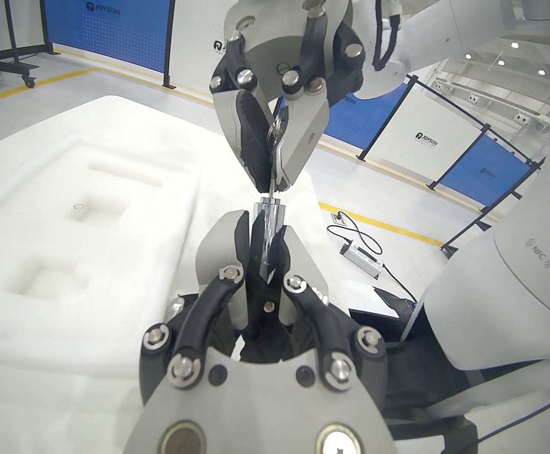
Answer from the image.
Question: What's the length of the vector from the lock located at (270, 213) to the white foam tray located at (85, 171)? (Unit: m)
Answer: about 0.30 metres

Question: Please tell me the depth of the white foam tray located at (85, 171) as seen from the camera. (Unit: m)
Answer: about 0.27 metres

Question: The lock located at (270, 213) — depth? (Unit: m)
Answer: about 0.12 metres

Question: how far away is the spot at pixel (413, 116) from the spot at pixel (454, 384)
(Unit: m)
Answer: about 3.30 metres

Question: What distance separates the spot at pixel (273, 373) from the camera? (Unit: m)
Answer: about 0.06 metres

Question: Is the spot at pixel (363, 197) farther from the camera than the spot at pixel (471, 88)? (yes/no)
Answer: no

